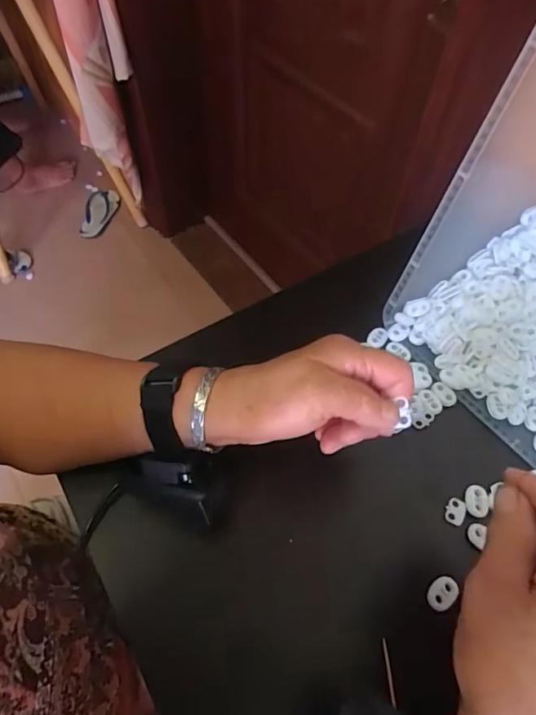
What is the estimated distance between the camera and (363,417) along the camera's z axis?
0.263 metres

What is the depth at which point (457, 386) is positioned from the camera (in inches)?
14.80

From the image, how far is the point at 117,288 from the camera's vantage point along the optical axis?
156.2 cm

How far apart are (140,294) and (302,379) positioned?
140.2 cm

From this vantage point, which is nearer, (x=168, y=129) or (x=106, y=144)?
(x=106, y=144)

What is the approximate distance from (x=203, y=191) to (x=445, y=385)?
1.328 meters

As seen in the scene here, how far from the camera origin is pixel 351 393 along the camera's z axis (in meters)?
0.253

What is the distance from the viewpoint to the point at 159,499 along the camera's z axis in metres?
0.345

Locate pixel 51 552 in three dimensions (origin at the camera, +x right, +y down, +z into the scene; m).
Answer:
(-0.173, 0.155, 0.364)

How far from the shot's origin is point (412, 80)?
804 millimetres

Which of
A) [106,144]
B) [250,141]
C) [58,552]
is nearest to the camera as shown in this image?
[58,552]

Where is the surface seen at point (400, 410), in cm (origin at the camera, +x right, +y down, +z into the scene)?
(7.8, 3.1, 27.3)

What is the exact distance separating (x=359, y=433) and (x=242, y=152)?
4.304 ft

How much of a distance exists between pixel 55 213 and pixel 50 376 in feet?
4.816

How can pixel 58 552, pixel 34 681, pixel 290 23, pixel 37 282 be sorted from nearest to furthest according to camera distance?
1. pixel 34 681
2. pixel 58 552
3. pixel 290 23
4. pixel 37 282

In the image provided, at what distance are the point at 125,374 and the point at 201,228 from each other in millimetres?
1301

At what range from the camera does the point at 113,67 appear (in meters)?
1.049

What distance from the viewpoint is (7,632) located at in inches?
10.04

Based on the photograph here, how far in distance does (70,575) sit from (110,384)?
16.0 centimetres

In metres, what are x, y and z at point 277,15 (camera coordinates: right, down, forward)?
(0.022, -0.775, 1.043)

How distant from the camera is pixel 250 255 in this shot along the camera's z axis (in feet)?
5.027

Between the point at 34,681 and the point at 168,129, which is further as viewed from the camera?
the point at 168,129

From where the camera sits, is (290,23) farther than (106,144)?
No
